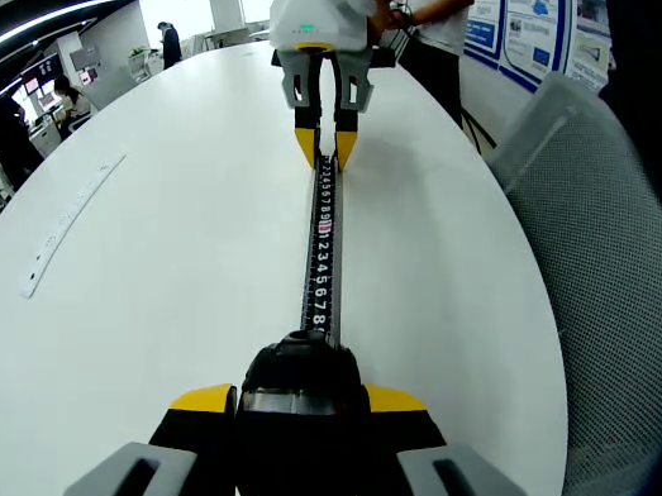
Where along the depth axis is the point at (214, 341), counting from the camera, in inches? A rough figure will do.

6

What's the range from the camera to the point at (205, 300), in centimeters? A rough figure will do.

18

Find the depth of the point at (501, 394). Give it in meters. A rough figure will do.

0.14

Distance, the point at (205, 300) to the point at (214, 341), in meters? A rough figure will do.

0.03

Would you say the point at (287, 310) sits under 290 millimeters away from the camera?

Yes

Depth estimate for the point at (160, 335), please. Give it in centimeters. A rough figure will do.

16

